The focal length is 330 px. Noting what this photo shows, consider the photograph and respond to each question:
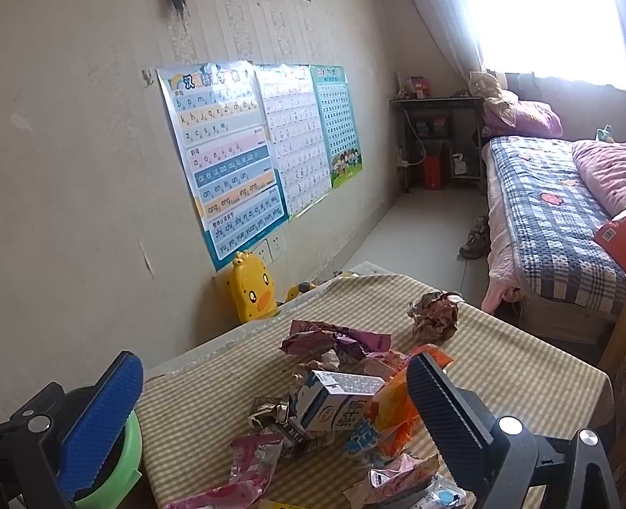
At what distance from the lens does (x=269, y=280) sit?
1.009 meters

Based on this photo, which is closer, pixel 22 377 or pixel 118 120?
pixel 22 377

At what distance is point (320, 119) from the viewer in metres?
1.364

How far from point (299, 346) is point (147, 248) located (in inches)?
18.74

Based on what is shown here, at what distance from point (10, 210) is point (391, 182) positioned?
2.226 m

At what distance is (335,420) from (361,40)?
2118mm

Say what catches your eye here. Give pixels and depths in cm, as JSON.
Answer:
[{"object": "purple wrapper", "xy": [332, 338], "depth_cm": 42.8}, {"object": "pink wrapper", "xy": [220, 492], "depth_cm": 24.7}, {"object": "crumpled paper ball", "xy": [433, 316], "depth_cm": 44.9}, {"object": "orange bag", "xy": [386, 407], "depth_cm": 27.5}, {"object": "yellow checked cloth", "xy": [513, 370], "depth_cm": 36.9}, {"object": "yellow duck toy", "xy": [250, 292], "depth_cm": 91.7}]

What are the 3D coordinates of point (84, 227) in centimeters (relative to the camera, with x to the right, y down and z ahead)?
(-46.6, -6.1, 55.6)

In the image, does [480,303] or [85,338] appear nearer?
[85,338]

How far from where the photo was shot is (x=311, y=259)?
4.516 feet

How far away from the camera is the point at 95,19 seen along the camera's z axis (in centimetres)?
47.2

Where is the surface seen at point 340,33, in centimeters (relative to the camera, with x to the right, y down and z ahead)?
(18.8, -121.0, 150.3)

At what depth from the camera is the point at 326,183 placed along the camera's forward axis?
1.438m

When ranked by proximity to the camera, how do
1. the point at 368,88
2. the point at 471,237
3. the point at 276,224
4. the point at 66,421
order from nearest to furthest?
the point at 66,421 → the point at 276,224 → the point at 471,237 → the point at 368,88

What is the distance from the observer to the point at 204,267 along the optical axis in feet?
2.852

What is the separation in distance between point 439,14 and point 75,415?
9.505 ft

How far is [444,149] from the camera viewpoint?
2386 mm

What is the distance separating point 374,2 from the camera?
6.595ft
